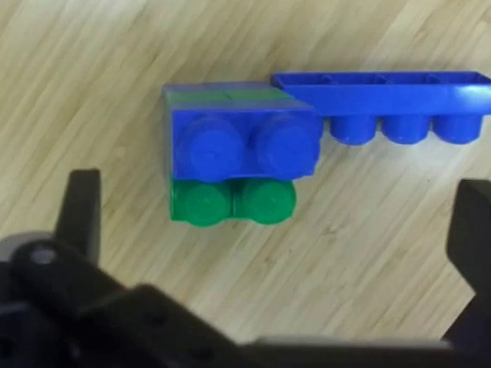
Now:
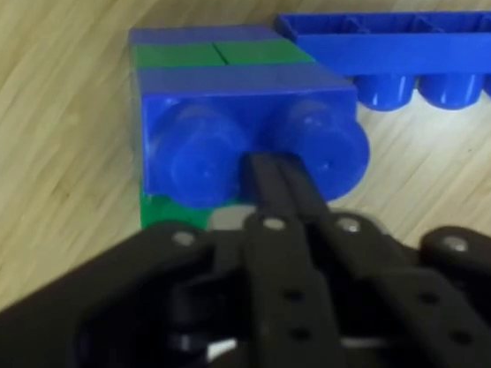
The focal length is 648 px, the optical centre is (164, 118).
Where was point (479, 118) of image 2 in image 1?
[434, 154]
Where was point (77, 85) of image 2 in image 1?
[122, 126]
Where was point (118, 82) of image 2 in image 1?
[153, 124]
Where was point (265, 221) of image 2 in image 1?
on the gripper
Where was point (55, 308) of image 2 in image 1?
on the gripper
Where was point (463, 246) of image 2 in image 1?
on the gripper
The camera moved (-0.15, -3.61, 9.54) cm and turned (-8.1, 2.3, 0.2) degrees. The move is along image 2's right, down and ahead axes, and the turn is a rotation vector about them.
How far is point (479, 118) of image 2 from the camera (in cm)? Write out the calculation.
Same point in image 1: (434, 154)
Lens distortion: small
Without the rotation = (434, 154) rotated by (8.1, -2.3, -0.2) degrees = (404, 61)
Shift in x = 404 − 479 = -75 px
Pixels from centre = 404 − 164 = 240 px
Depth = (focal length × move right − pixels from centre × move ahead) ÷ shift = (648 × (-0.15) − 240 × 9.54) ÷ (-75) = (-97.2 − 2289.6) ÷ (-75) = -2386.8 ÷ (-75) = 31.8 cm
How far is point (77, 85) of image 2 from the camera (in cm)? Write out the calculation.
Same point in image 1: (122, 126)
Lens distortion: small
Without the rotation = (122, 126) rotated by (8.1, -2.3, -0.2) degrees = (95, 34)
Shift in y = 34 − 85 = -51 px
Pixels from centre = 34 − 118 = -84 px
Depth = (focal length × move down − pixels from centre × move ahead) ÷ shift = (648 × (-3.61) − (-84) × 9.54) ÷ (-51) = (-2339.28 − (-801.36)) ÷ (-51) = -1537.92 ÷ (-51) = 30.2 cm
